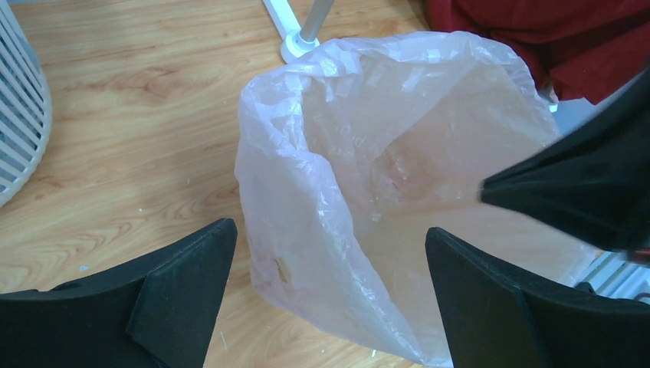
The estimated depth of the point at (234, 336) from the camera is 15 in.
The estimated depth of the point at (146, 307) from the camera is 3 in.
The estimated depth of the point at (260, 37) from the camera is 20 in.
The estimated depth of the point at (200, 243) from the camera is 4 in.
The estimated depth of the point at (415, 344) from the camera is 7 in.
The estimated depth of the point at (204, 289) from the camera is 5 in.
